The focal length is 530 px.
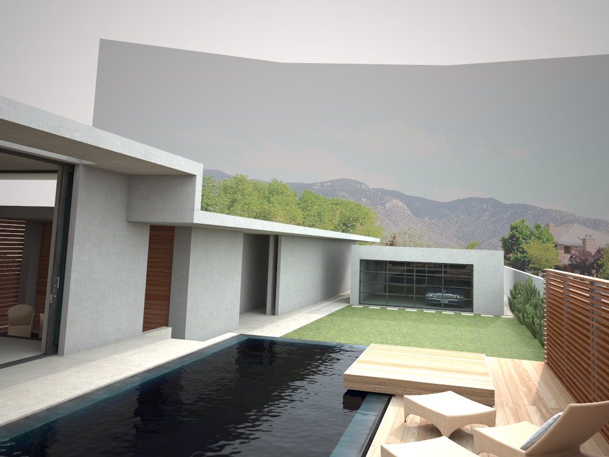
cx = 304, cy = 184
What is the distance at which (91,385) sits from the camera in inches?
282

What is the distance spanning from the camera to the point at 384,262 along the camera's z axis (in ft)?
80.8

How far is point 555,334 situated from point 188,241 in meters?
8.32

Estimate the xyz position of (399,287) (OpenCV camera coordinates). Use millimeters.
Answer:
(4390, 4780, 24321)

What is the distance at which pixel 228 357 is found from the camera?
30.3 ft

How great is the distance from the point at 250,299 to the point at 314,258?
4.62 metres

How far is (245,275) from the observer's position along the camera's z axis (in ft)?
66.5

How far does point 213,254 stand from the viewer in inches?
560

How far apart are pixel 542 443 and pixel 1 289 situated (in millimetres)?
13813

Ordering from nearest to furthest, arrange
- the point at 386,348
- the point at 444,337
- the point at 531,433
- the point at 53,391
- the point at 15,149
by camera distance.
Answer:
the point at 531,433 < the point at 53,391 < the point at 15,149 < the point at 386,348 < the point at 444,337

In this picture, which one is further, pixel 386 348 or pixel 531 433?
pixel 386 348

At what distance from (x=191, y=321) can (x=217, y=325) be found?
1607 millimetres

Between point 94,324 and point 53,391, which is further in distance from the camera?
point 94,324

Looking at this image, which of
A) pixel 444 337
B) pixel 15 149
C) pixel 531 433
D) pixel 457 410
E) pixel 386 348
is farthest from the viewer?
pixel 444 337

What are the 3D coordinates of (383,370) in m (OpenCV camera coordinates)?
(1.16, 2.71, 7.67)

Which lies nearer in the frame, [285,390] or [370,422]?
[370,422]

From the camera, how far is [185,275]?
12963 millimetres

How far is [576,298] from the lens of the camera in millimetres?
7678

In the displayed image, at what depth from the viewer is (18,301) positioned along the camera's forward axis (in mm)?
14231

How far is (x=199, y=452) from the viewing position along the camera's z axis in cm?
507

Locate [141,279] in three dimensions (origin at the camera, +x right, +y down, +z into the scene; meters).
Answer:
(-3.41, 2.00, 10.99)

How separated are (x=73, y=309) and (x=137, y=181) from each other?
2.73 meters

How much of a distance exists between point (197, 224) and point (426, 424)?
6.21 m
